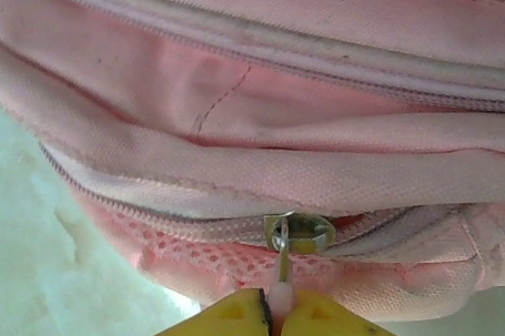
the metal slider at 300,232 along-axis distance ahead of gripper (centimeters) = 1.3
